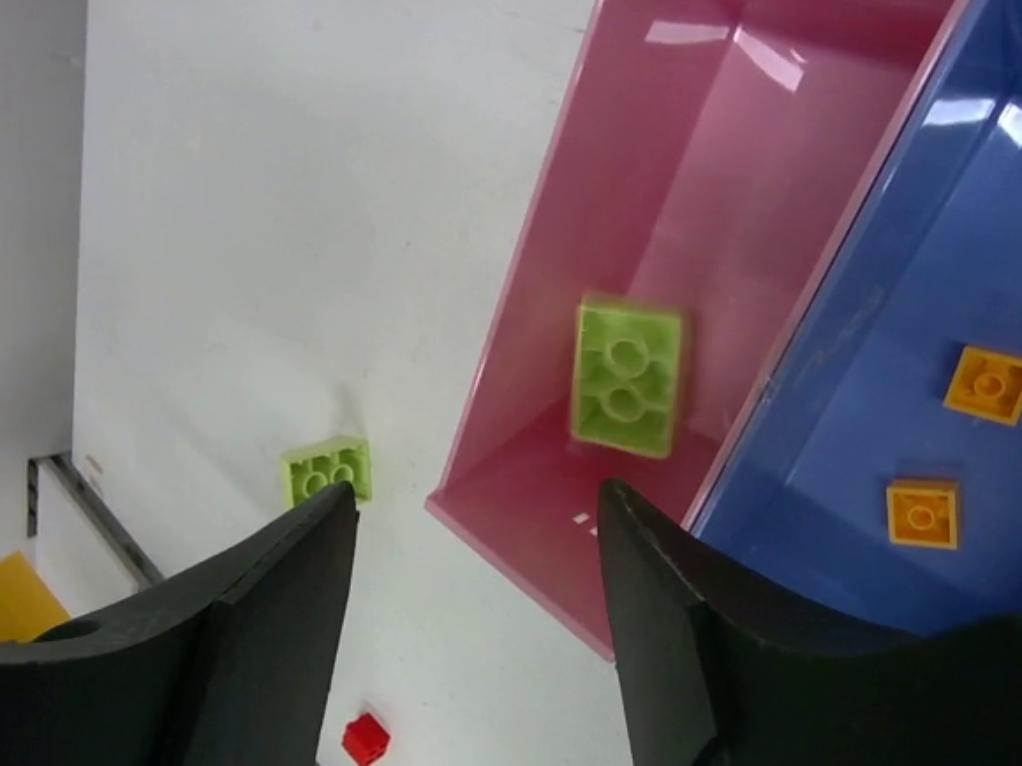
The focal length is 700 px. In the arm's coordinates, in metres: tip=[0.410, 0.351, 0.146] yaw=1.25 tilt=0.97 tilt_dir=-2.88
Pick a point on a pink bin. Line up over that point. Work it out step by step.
Pink bin: pixel (733, 113)
Where the gripper would land: (662, 438)
Error right in the image: about 0.015 m
Error up in the image: about 0.098 m
Image right, in the arm's axes = (cos(yaw), sin(yaw)) = (cos(1.25), sin(1.25)) = (0.315, 0.949)
Image up, in the arm's axes = (-sin(yaw), cos(yaw)) = (-0.949, 0.315)
Move = error right * image right + error up * image up = 0.015 * (0.315, 0.949) + 0.098 * (-0.949, 0.315) = (-0.088, 0.045) m
New position = tip + move = (0.410, 0.351) + (-0.088, 0.045) = (0.322, 0.396) m
Distance to move = sqrt((-0.088)^2 + 0.045^2) = 0.099 m
Lined up already (within 0.02 m)? 0.099 >= 0.02, so no
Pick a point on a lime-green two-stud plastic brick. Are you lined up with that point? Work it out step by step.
Lime-green two-stud plastic brick: pixel (628, 351)
Where the gripper would land: (662, 438)
Error right in the image: about -0.009 m
Error up in the image: about 0.028 m
Image right, in the arm's axes = (cos(yaw), sin(yaw)) = (cos(1.25), sin(1.25)) = (0.315, 0.949)
Image up, in the arm's axes = (-sin(yaw), cos(yaw)) = (-0.949, 0.315)
Move = error right * image right + error up * image up = -0.009 * (0.315, 0.949) + 0.028 * (-0.949, 0.315) = (-0.029, 0.000) m
New position = tip + move = (0.410, 0.351) + (-0.029, 0.000) = (0.381, 0.351) m
Distance to move = sqrt((-0.029)^2 + 0.000^2) = 0.029 m
Lined up (within 0.02 m)? 0.029 >= 0.02, so no
